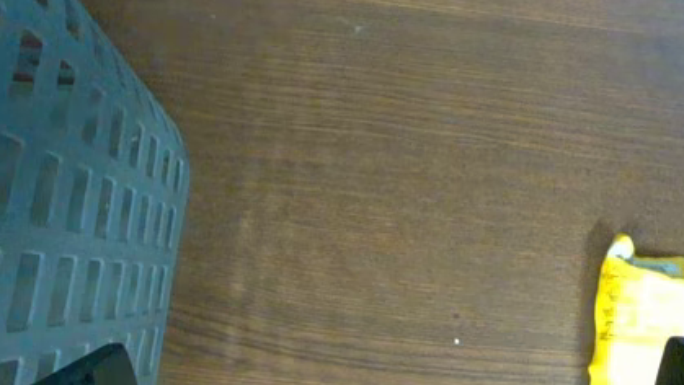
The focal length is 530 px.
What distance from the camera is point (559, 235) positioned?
1.188ft

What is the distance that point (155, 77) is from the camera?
0.419 meters

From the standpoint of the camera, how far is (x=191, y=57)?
41.9 centimetres

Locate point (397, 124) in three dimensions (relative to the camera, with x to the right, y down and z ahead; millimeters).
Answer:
(42, -50, 391)

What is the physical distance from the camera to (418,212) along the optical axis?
37.6 centimetres

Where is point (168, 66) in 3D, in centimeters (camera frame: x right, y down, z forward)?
(-13.1, -9.7, 42.0)

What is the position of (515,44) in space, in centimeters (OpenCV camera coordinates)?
(13.3, -11.4, 39.4)

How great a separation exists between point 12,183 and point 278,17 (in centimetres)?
26.8

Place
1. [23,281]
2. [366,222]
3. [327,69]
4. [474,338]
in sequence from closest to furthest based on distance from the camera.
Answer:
[23,281] → [474,338] → [366,222] → [327,69]

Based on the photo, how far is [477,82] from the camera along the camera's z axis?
391 millimetres

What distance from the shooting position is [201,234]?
1.281ft

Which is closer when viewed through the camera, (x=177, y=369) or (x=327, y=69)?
(x=177, y=369)

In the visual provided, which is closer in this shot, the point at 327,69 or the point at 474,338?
the point at 474,338

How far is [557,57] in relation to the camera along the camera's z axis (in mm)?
388

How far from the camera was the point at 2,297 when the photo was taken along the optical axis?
0.647 feet

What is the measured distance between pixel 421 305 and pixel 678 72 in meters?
0.263

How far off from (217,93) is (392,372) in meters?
0.240

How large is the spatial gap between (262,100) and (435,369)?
231 millimetres

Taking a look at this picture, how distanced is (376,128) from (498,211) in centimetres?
10.8

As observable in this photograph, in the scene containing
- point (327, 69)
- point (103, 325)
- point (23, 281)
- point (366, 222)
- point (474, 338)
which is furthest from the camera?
point (327, 69)

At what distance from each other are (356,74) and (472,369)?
229 mm

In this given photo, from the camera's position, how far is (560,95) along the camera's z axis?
1.254 ft

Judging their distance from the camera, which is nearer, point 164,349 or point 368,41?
point 164,349
